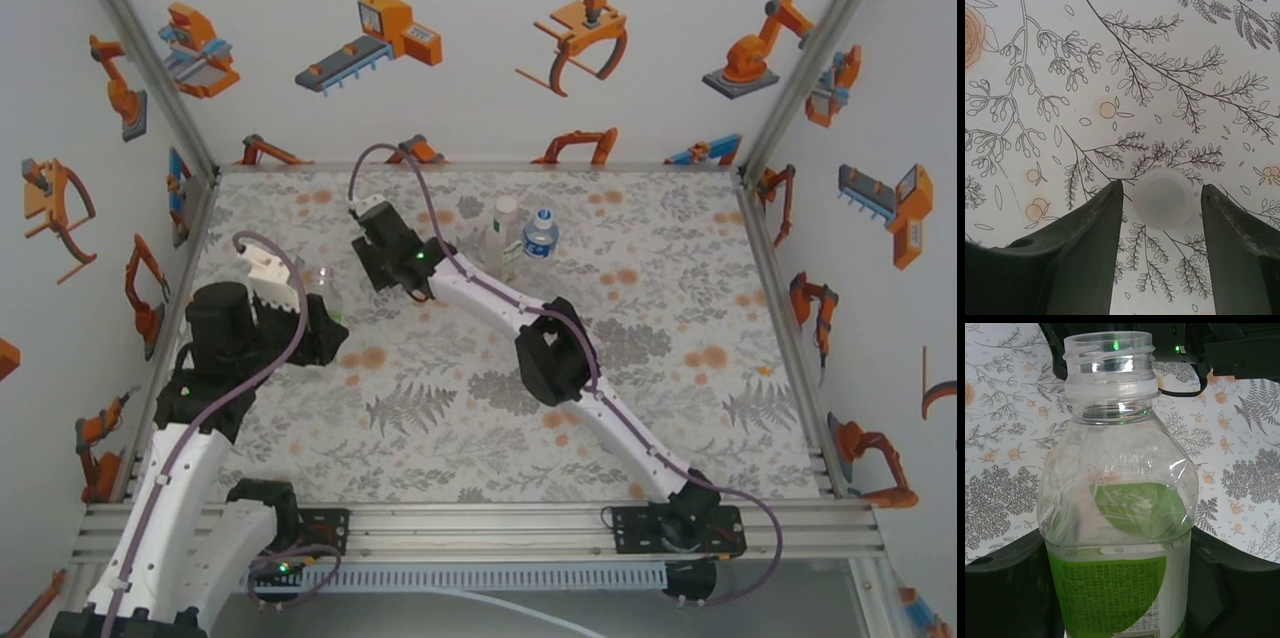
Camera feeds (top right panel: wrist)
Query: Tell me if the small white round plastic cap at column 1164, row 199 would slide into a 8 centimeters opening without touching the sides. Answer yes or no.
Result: Yes
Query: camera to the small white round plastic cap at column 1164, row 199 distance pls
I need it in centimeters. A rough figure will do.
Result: Somewhere near 16 centimeters.
